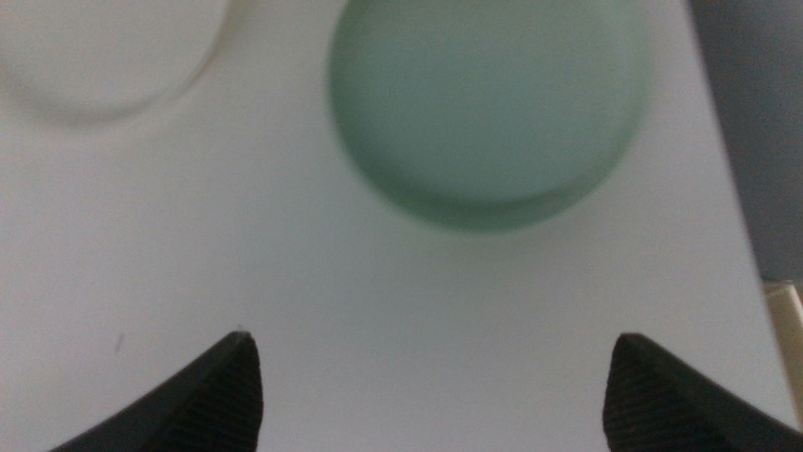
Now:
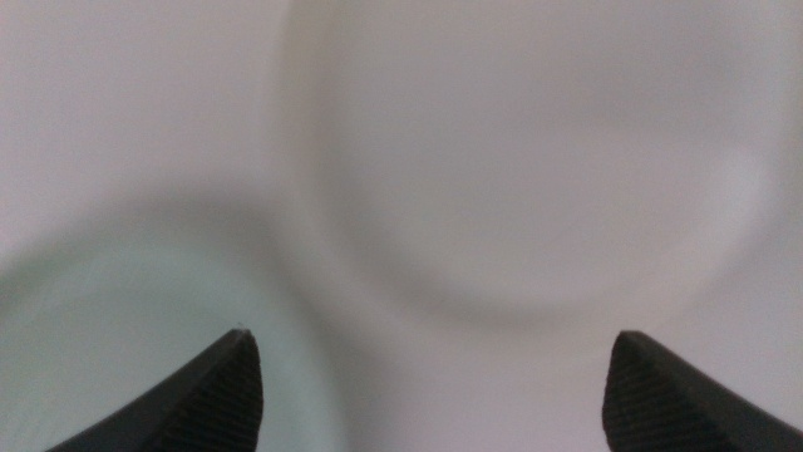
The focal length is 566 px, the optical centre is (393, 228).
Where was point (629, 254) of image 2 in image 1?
[166, 91]
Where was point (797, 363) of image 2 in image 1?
[271, 109]
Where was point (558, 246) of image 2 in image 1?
[130, 102]
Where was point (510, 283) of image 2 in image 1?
[112, 132]
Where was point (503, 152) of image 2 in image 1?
[85, 67]
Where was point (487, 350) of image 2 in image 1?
[113, 172]
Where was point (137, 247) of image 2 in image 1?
out of view
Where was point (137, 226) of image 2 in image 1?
out of view
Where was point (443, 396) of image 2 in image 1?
[98, 206]
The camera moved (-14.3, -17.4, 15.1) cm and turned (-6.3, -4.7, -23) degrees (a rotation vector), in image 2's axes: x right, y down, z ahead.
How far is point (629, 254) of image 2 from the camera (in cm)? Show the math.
Same point in image 1: (166, 91)
Lens distortion: small
With the camera's turn undone = (166, 91) rotated by (6.3, 4.7, 23) degrees = (293, -42)
Disparity in x = 293 - 629 = -336 px
Pixels from centre = 293 - 393 = -100 px
Depth = (focal length × move right - pixels from centre × move ahead) / disparity = (566 × (-14.3) - (-100) × 15.1) / (-336) = (-8093.8 - (-1510)) / (-336) = -6583.8 / (-336) = 19.6 cm
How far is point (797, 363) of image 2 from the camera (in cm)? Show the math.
Same point in image 1: (271, 109)
Lens distortion: small
With the camera's turn undone = (271, 109) rotated by (6.3, 4.7, 23) degrees = (384, 15)
Disparity in x = 384 - 797 = -413 px
Pixels from centre = 384 - 393 = -9 px
Depth = (focal length × move right - pixels from centre × move ahead) / disparity = (566 × (-14.3) - (-9) × 15.1) / (-413) = (-8093.8 - (-135.9)) / (-413) = -7957.9 / (-413) = 19.3 cm
